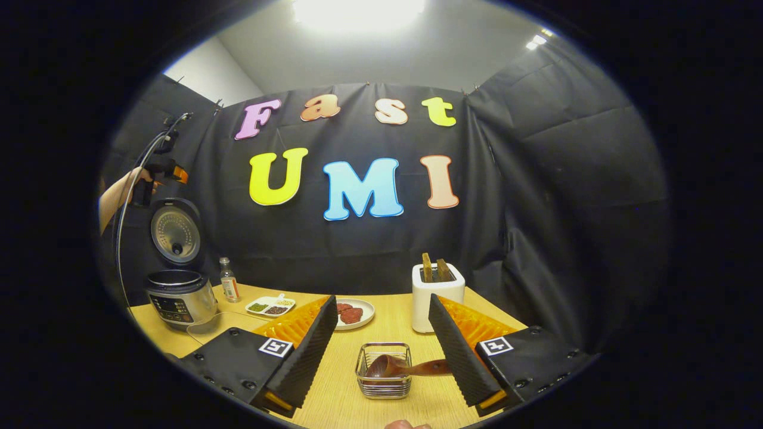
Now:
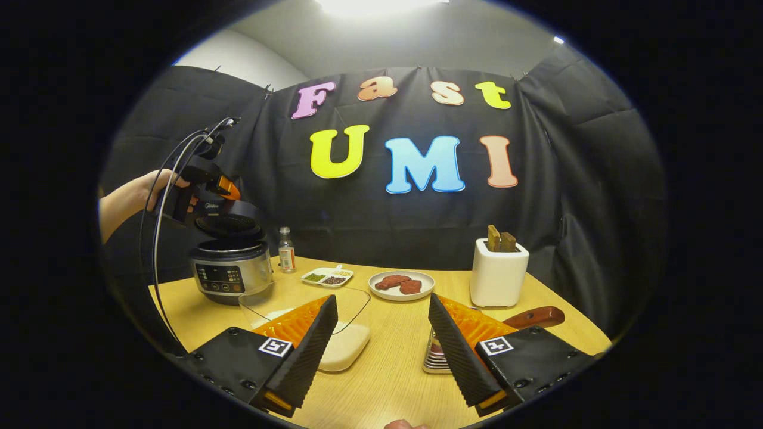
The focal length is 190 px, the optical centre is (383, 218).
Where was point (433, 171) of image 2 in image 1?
[371, 196]
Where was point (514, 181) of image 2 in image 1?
[455, 201]
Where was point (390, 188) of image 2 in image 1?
[327, 215]
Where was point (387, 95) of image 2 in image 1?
[330, 115]
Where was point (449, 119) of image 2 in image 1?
[390, 139]
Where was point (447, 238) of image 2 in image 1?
[388, 262]
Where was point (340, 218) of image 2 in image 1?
[279, 246]
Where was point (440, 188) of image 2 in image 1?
[378, 213]
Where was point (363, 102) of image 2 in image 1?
[305, 123]
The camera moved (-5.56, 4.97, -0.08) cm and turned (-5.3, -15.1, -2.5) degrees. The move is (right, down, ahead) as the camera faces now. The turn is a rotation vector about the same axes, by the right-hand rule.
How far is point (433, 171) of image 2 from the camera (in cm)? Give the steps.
Same point in image 1: (371, 196)
Lens distortion: too large to triangulate
Depth: about 80.5 cm
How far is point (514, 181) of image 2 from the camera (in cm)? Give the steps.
Same point in image 1: (455, 201)
Lens distortion: too large to triangulate
Depth: about 74.0 cm
